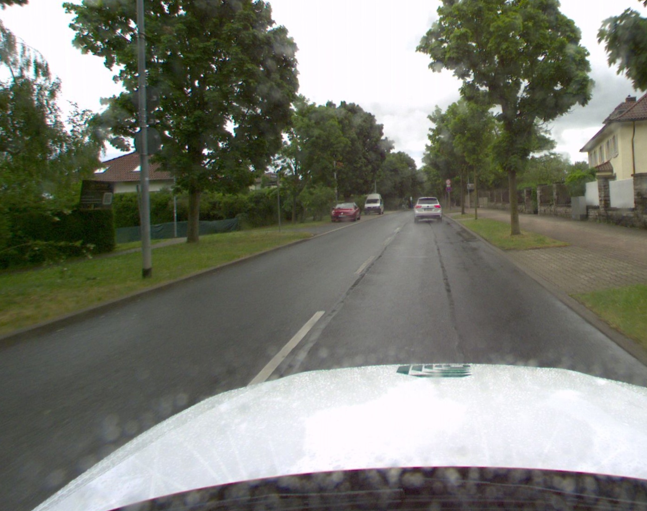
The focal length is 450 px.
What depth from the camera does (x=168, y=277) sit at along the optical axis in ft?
31.5

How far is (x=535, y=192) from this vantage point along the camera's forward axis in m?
29.8

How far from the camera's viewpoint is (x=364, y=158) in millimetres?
45176

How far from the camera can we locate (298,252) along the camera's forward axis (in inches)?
532

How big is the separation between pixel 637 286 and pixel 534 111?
347 inches

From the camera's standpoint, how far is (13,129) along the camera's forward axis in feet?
50.8

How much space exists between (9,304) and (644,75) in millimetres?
8852

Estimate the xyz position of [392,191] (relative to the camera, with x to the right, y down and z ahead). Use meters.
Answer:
(12.42, -10.95, 77.86)

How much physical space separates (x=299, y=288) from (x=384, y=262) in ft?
9.89

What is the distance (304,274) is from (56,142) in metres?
11.9

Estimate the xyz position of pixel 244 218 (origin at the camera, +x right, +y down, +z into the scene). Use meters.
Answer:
(-5.52, -2.86, 35.74)

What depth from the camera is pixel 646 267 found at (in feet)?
22.6

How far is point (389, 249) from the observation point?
12.9m

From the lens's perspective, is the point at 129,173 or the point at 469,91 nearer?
the point at 469,91

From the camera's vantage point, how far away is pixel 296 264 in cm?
1074

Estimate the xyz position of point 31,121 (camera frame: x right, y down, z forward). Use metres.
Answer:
(-8.87, -4.28, 16.17)

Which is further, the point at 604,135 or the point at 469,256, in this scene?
the point at 604,135

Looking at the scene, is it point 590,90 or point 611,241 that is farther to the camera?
point 590,90

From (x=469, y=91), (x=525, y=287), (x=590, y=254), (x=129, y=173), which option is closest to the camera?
(x=525, y=287)

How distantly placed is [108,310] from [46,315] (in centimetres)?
72

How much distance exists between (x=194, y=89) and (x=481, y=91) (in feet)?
35.8

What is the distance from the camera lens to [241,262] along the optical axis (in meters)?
11.7

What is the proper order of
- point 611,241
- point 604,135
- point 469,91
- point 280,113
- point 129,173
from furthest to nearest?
1. point 129,173
2. point 604,135
3. point 280,113
4. point 469,91
5. point 611,241
